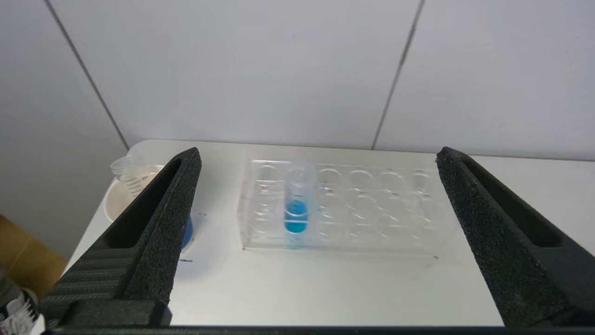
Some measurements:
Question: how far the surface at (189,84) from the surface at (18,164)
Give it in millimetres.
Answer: 426

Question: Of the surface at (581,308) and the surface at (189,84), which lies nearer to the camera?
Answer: surface at (581,308)

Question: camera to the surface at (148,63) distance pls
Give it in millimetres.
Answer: 382

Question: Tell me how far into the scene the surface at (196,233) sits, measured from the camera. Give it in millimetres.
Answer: 387

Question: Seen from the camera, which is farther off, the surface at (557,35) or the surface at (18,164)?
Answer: surface at (18,164)

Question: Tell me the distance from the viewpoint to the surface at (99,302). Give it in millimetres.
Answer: 61

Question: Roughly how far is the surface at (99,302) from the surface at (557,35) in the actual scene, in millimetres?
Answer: 489

